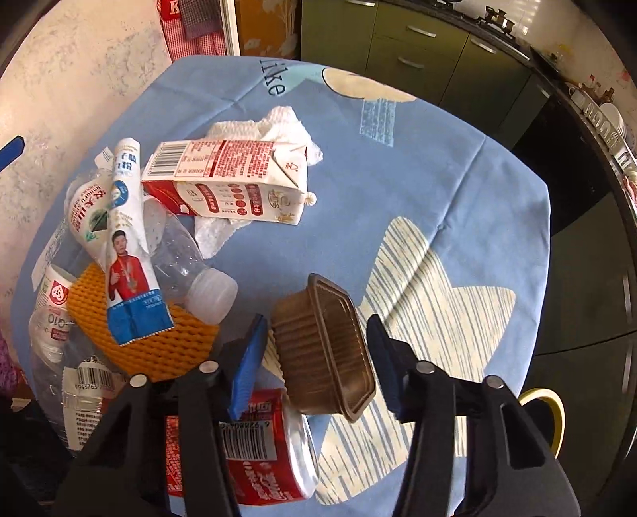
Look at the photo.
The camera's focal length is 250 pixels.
the spot at 523,260 depth from viewpoint = 184 millimetres
the spot at 452,296 depth value = 173 millimetres
the spot at 375,57 depth from viewpoint = 980 millimetres
the spot at 210,232 depth from viewpoint = 183 millimetres
camera-to-spot at 511,299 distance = 173 millimetres
farther object (the spot at 504,173 | the spot at 159,191) = the spot at 504,173
